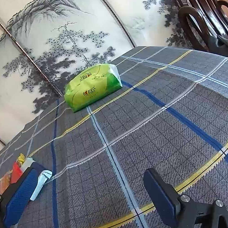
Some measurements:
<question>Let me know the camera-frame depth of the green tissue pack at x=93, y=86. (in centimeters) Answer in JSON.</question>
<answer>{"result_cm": 30.6}</answer>
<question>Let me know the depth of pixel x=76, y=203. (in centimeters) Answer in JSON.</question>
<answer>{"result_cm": 13.9}</answer>
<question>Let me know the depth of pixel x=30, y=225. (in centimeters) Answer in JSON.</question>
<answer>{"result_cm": 13.1}</answer>
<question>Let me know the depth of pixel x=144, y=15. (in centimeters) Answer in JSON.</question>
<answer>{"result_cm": 67.5}</answer>
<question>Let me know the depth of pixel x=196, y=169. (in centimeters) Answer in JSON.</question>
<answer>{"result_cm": 11.0}</answer>
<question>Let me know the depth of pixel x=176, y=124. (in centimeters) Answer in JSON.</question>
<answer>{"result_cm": 16.6}</answer>
